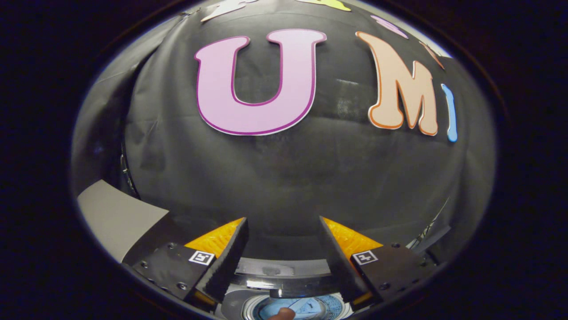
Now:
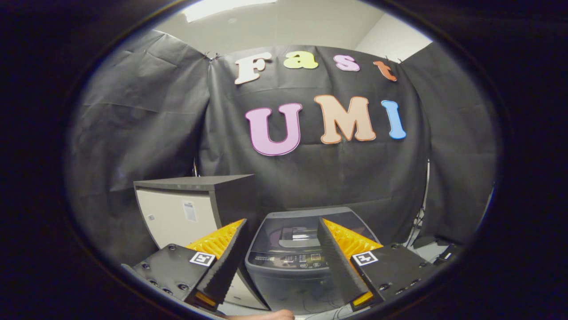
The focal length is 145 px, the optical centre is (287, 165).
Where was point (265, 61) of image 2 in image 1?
out of view
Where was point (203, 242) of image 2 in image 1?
on the gripper
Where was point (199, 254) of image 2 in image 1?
on the gripper
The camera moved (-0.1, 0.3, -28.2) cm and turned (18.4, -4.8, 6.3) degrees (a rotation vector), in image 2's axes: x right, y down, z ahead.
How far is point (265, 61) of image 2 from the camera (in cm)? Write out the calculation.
In image 1: out of view, so can't triangulate
Depth by eye ≈ 54.7 cm
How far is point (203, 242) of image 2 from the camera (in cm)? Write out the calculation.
In image 1: it moves with the camera, so can't triangulate
Depth by eye ≈ 8.6 cm
